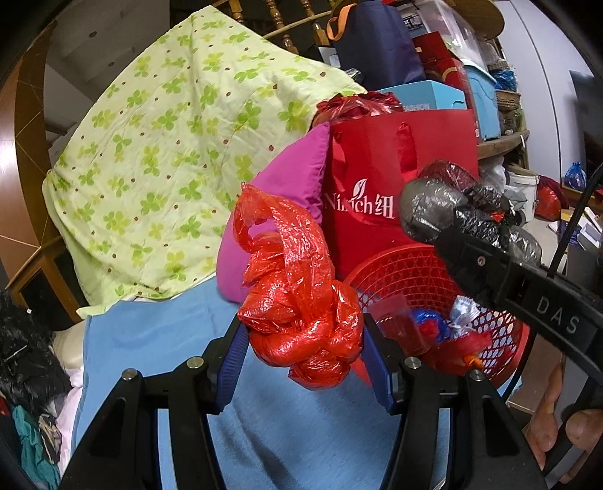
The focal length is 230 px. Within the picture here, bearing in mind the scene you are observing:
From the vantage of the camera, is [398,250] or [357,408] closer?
[357,408]

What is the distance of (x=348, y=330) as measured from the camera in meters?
0.099

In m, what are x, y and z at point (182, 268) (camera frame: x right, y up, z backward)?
(-0.469, -0.036, -0.828)

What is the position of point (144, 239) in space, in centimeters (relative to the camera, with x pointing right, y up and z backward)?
(-67.1, 8.2, -82.6)

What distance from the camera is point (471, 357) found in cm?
19.0

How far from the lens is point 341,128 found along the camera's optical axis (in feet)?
1.205

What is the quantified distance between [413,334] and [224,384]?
166 mm

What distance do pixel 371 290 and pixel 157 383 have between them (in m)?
0.298

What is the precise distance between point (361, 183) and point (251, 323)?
342 mm

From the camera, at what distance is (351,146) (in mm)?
364

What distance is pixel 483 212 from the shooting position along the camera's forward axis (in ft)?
0.380

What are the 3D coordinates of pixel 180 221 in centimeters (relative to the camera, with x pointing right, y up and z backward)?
(-51.5, 16.2, -88.6)

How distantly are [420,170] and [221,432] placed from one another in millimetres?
490

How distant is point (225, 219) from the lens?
0.926 metres

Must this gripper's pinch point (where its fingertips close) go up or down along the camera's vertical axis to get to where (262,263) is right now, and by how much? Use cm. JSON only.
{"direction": "up", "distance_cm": 3.3}

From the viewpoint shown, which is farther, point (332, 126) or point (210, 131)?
point (210, 131)

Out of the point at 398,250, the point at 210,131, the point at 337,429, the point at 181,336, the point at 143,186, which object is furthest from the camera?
the point at 143,186

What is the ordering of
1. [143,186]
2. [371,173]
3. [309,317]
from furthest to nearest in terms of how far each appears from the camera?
[143,186] → [371,173] → [309,317]

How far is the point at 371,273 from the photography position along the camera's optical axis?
12.33 inches

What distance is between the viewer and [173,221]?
0.881 meters

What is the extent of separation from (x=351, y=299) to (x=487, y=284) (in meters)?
0.088

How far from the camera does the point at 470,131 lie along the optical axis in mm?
206

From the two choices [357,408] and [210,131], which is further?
[210,131]

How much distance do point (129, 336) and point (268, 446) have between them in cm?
54.6

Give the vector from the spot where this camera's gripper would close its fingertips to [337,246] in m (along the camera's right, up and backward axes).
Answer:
(0.073, 0.060, -0.336)

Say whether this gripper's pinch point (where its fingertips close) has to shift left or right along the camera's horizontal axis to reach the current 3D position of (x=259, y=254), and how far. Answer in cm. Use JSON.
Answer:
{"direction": "left", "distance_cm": 1.9}

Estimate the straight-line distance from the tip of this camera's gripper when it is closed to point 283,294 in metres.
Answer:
0.039
